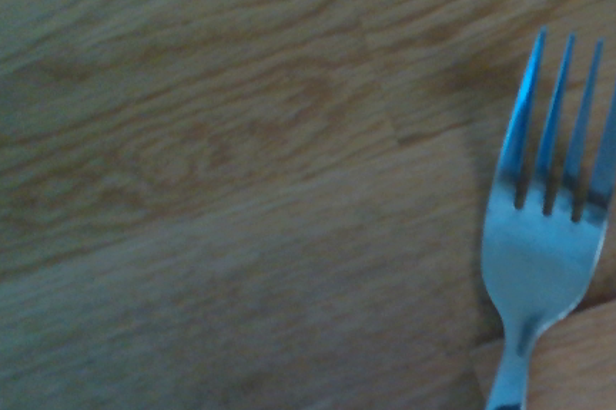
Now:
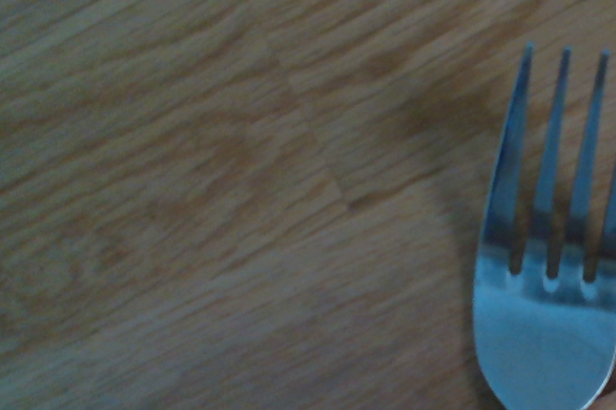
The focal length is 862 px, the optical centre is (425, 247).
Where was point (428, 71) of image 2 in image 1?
[474, 44]
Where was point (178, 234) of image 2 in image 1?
[268, 149]
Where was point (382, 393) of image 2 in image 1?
[407, 288]
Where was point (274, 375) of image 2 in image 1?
[327, 264]
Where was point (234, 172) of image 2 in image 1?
[315, 107]
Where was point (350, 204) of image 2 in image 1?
[399, 140]
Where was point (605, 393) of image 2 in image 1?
[577, 310]
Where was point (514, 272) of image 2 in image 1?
[517, 207]
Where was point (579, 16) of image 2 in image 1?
[601, 12]
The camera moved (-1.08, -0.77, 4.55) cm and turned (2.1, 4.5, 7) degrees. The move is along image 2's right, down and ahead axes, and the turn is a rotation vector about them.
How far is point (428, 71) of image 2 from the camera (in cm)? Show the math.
Match in image 1: (474, 44)
Lens distortion: small
Without the rotation = (474, 44) rotated by (-2.1, -4.5, -7) degrees = (383, 77)
Disparity in x = 383 - 428 = -45 px
Pixels from centre = 383 - 425 = -42 px
Depth = (focal length * move right - pixels from centre * move ahead) / disparity = (862 * (-1.08) - (-42) * 4.55) / (-45) = (-930.96 - (-191.1)) / (-45) = -739.86 / (-45) = 16.4 cm
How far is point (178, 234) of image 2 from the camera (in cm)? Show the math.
Match in image 1: (268, 149)
Lens distortion: small
Without the rotation = (268, 149) rotated by (-2.1, -4.5, -7) degrees = (189, 204)
Disparity in y = 204 - 234 = -30 px
Pixels from centre = 204 - 247 = -43 px
Depth = (focal length * move down - pixels from centre * move ahead) / disparity = (862 * (-0.77) - (-43) * 4.55) / (-30) = (-663.74 - (-195.65)) / (-30) = -468.09 / (-30) = 15.6 cm
